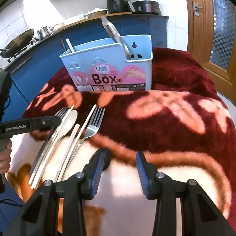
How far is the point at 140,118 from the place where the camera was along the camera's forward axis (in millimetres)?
180

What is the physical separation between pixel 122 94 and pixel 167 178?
18.5 centimetres

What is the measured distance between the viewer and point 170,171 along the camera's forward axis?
0.118 metres

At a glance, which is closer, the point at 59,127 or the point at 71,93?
the point at 59,127

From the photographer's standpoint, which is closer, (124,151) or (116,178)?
(116,178)

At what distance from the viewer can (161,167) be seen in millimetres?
125

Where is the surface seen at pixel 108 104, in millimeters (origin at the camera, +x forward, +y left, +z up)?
(214, 19, 27)

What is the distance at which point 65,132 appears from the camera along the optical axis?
0.598ft

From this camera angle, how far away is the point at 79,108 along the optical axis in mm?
223

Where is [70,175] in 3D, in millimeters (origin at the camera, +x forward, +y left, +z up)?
(138, 72, -84)

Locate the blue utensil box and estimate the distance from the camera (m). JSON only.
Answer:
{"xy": [111, 72], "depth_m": 0.206}

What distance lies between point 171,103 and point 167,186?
0.519 ft

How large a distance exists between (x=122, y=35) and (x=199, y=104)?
882mm

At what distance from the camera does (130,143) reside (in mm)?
155

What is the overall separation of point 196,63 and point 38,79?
0.798 m

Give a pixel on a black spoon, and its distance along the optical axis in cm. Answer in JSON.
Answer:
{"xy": [107, 159], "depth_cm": 14.1}

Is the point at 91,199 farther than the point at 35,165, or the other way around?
the point at 35,165

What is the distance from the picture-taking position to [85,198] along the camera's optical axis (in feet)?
0.201

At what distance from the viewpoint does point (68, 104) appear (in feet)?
0.791
